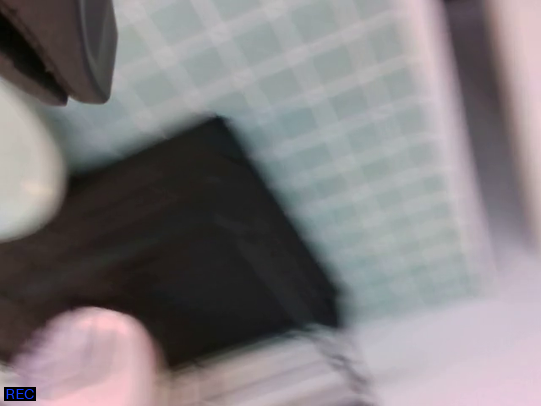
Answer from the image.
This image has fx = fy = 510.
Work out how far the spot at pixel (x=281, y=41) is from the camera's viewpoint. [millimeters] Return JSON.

{"value_mm": 404}

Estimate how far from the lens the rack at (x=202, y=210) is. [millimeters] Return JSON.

{"value_mm": 499}

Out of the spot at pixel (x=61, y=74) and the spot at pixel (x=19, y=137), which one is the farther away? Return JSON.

{"value": "spot at pixel (x=19, y=137)"}

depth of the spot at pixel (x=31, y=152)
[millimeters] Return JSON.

{"value_mm": 434}

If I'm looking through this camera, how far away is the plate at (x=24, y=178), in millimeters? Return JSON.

{"value_mm": 450}

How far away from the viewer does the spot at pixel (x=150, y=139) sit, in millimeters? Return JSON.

{"value_mm": 451}

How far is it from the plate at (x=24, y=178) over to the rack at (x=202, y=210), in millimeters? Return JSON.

{"value_mm": 158}

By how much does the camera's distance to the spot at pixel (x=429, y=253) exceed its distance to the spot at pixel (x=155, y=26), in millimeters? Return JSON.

{"value_mm": 189}

